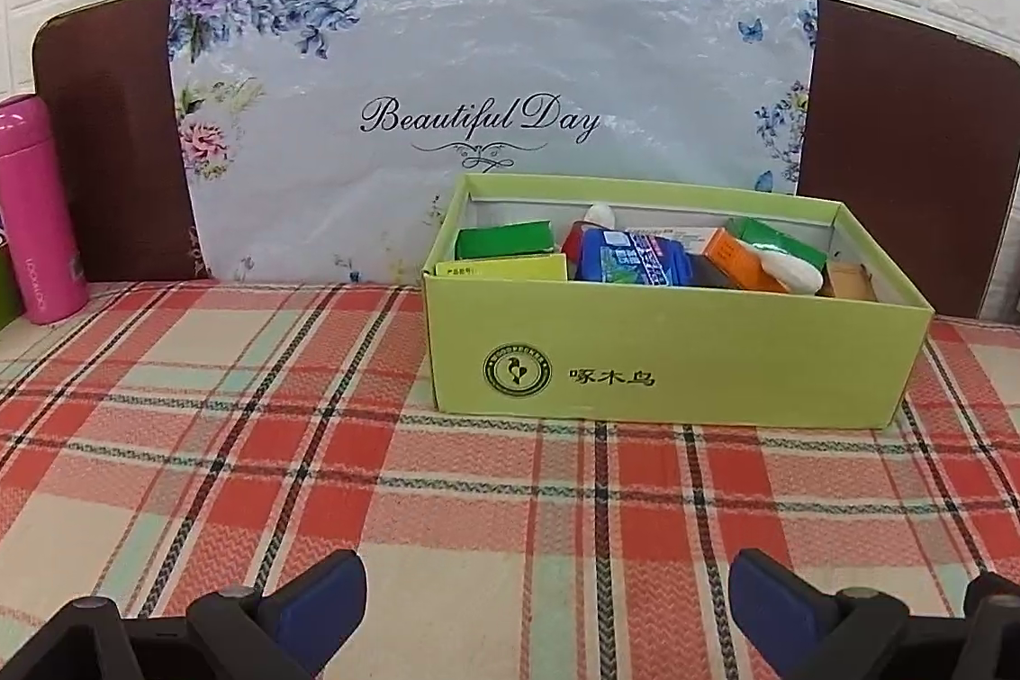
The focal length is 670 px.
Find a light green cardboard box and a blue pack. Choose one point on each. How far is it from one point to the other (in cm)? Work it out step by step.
Light green cardboard box: at (682, 362), depth: about 34.8 cm
Blue pack: at (628, 258), depth: about 34.0 cm
Offset in the image plane: about 6.1 cm
Depth offset = 34.8 - 34.0 = 0.8 cm
Distance = sqrt(offset in the image plane^2 + depth offset^2) = sqrt(6.1^2 + 0.8^2) = 6.2 cm
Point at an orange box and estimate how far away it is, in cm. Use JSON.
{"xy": [736, 254], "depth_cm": 35.0}
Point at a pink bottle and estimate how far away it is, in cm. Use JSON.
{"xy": [36, 209], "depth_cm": 41.8}
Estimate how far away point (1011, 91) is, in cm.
40.5
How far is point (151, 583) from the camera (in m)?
0.26
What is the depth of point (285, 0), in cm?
39.3
